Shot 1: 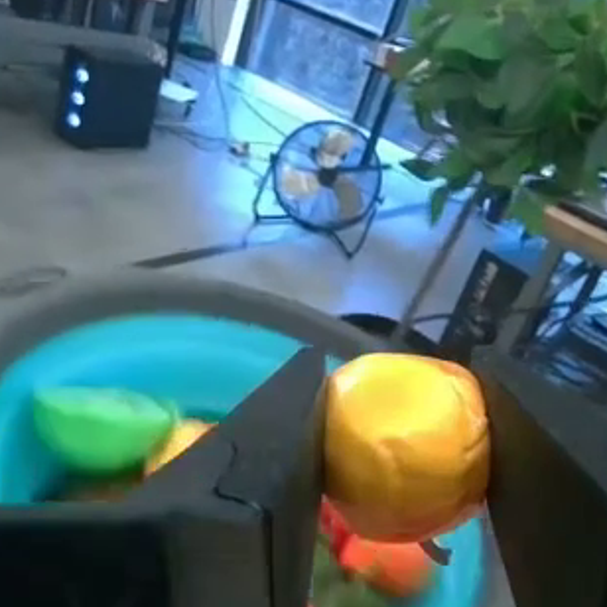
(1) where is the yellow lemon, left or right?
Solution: right
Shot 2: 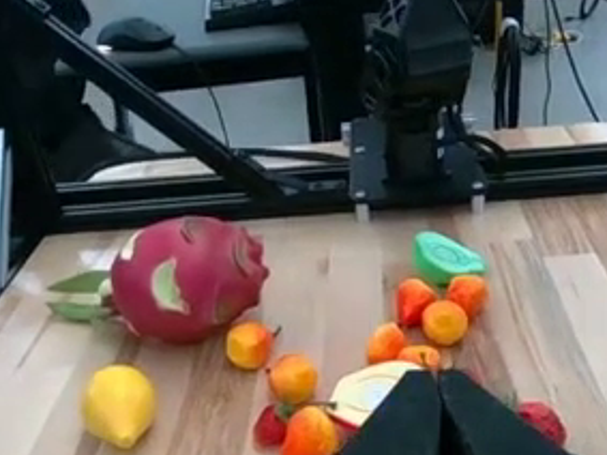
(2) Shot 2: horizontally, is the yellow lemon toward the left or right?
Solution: left
